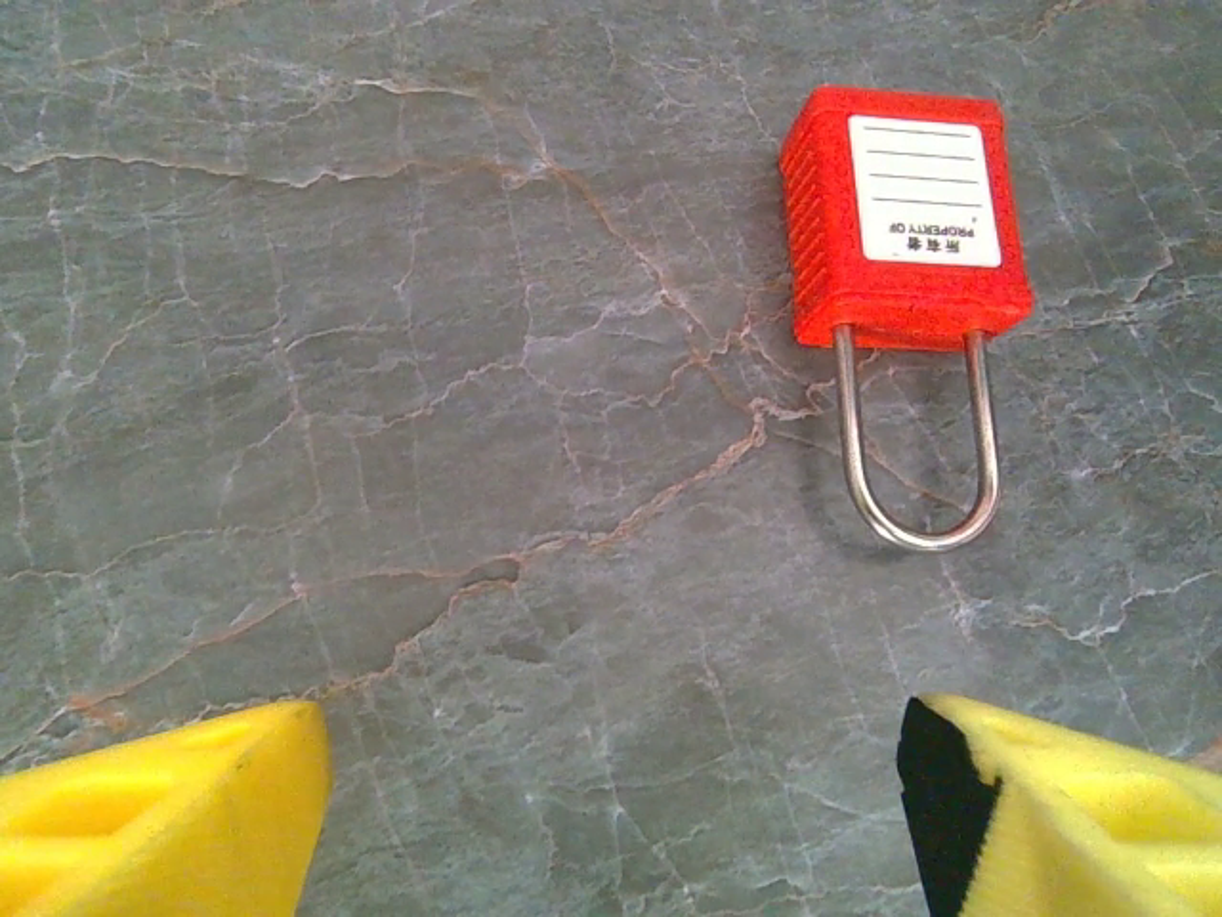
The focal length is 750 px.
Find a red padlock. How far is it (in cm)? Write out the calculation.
Position in the image: (905, 247)
Endpoints: (894, 92), (932, 549)
Size in the image = sqrt((932 - 894)^2 + (549 - 92)^2) = 459 px
Real size: about 8.6 cm
Distance from the camera = focal length * real size / size in the image = 750 * 8.6 / 459 = 14.1 cm
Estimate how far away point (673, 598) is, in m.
0.13
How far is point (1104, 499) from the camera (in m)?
0.15
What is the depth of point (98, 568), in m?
0.12
